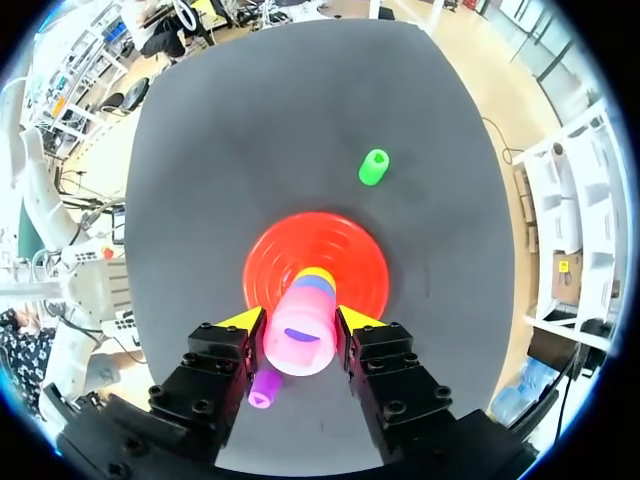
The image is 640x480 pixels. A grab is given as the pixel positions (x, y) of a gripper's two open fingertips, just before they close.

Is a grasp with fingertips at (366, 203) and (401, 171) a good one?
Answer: No

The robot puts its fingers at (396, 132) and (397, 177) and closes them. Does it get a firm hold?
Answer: No

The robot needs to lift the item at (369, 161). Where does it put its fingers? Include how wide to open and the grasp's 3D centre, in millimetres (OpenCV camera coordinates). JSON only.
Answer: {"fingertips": [[354, 162], [390, 179]], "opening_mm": 46, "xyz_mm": [74, -72, 227]}

